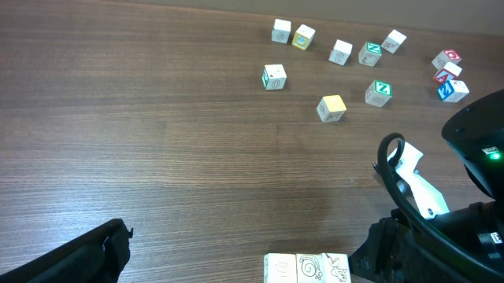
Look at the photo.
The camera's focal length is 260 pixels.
lateral offset of the oval-marked cube seen at (379, 91) from the gripper fingers? Measure in meters. Return JSON. Use signs: + is right.
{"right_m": 0.210}
How far ahead along the tool axis is the oval-marked cube seen at (379, 91) from the TCP? Measure in meters. Return JSON.
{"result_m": 0.348}
